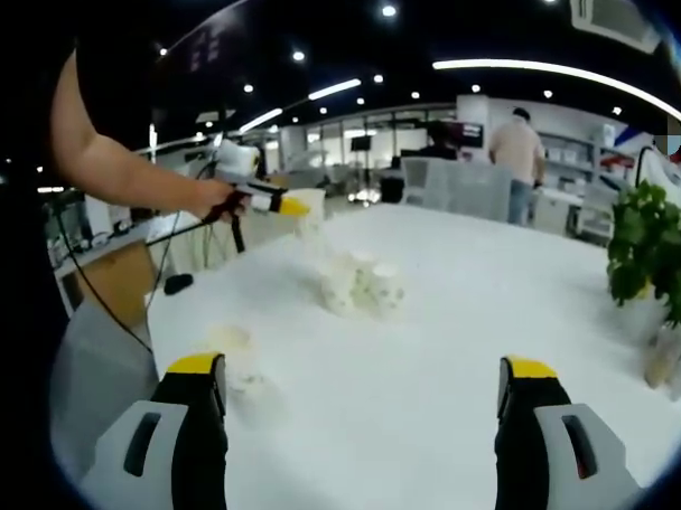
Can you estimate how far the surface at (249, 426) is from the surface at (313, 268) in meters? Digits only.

0.421

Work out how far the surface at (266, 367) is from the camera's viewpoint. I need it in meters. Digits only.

0.305

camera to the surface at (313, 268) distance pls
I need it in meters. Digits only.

0.596

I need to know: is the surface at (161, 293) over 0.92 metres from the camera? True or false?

False

